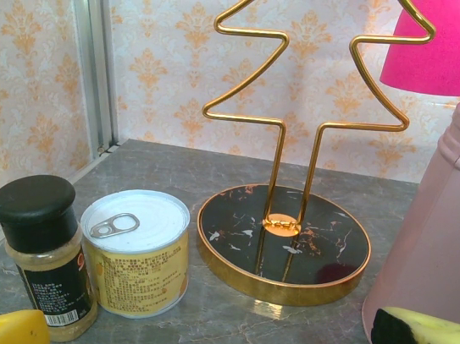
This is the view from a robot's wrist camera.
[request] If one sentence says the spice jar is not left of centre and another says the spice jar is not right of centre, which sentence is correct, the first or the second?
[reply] the second
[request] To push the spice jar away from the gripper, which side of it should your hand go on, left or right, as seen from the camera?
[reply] right
